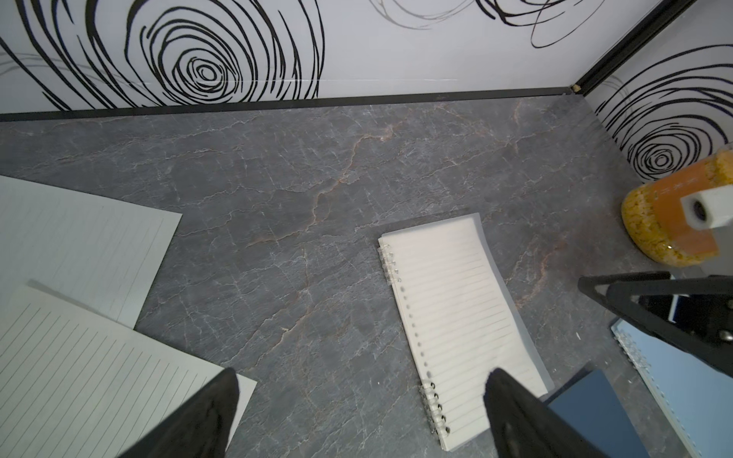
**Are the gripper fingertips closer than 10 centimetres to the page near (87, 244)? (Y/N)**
N

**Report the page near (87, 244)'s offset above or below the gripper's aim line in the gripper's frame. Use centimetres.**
2.9 centimetres down

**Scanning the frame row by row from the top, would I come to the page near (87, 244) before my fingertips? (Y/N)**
Y

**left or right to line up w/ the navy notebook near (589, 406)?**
right

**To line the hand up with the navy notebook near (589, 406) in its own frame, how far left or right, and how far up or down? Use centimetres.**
26.5 centimetres right; 21.9 centimetres down

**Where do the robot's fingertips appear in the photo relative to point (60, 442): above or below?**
above

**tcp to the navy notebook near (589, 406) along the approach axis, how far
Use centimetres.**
11.9 centimetres

